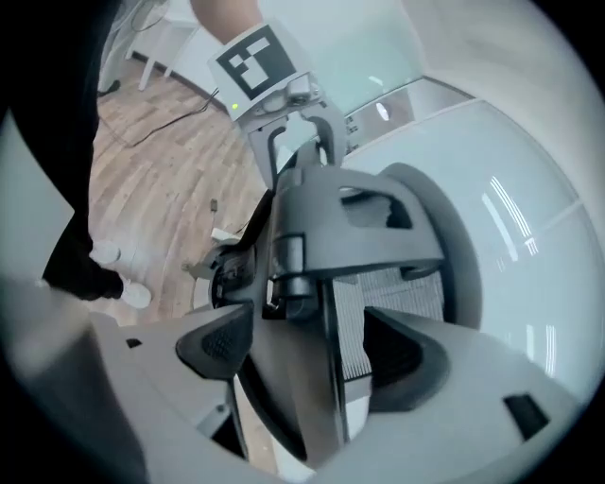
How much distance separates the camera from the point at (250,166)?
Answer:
1.506 m
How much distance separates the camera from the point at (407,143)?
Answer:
0.755 m
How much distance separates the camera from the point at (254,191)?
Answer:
1.425 m
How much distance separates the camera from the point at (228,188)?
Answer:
1.182 m
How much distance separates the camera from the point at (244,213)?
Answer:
1.232 m
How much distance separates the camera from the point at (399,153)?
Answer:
0.786 m
